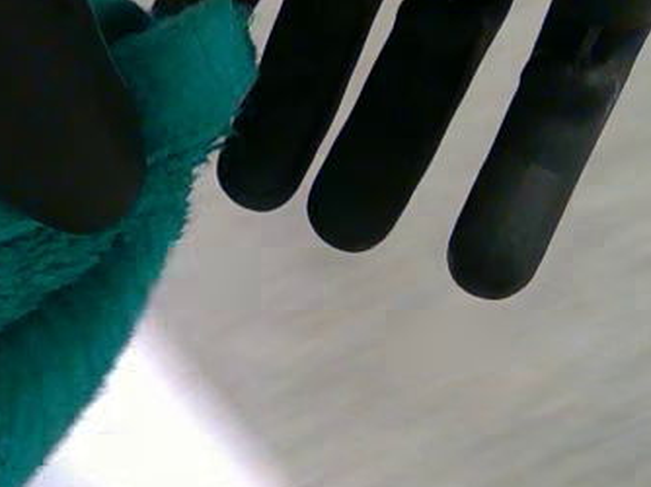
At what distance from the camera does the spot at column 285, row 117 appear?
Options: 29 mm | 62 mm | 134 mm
134 mm
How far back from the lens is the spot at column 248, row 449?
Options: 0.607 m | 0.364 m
0.607 m
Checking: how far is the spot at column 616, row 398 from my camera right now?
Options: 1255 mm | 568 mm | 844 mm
568 mm
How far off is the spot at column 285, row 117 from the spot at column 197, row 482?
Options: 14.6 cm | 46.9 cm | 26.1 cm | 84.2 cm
46.9 cm
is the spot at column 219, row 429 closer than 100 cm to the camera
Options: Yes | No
Yes
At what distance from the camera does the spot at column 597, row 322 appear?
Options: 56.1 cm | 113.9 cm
56.1 cm
